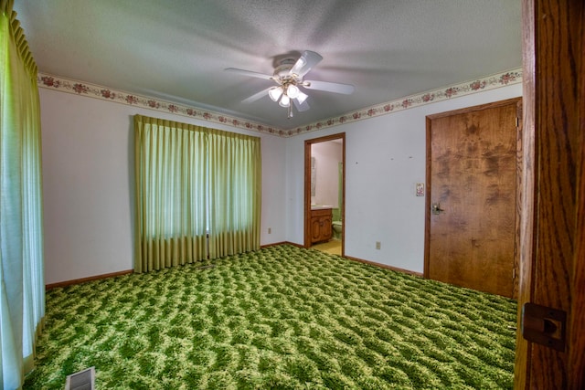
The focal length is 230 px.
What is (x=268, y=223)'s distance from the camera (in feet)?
15.3

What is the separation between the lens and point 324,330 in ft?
6.25

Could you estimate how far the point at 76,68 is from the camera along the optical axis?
8.00 feet

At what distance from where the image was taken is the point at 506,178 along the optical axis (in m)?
2.49

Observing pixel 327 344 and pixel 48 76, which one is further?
pixel 48 76

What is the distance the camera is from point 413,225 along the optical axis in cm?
313

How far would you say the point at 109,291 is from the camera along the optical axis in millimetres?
2559

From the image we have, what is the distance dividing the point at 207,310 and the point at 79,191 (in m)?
2.20

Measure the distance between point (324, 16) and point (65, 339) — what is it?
313 cm

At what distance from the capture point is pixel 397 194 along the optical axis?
130 inches

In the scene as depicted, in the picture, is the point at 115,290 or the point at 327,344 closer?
the point at 327,344

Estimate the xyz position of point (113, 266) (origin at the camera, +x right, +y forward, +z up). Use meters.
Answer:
(-2.35, 3.02, -0.94)

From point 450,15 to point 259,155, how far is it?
3234 mm

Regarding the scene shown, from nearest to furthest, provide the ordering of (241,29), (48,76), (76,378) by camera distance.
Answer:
1. (76,378)
2. (241,29)
3. (48,76)

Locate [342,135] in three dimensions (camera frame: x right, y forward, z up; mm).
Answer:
(857, 3953, 1022)

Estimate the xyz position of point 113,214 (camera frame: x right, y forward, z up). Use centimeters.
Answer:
(-235, 302, -25)

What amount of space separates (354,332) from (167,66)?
308 cm

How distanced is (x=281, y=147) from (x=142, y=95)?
2518 mm

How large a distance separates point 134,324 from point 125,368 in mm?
525

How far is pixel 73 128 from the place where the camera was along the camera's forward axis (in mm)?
2754

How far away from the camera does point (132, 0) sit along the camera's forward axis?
1.56 m

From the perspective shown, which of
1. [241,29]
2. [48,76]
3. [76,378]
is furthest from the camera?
[48,76]

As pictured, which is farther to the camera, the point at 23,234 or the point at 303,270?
the point at 303,270
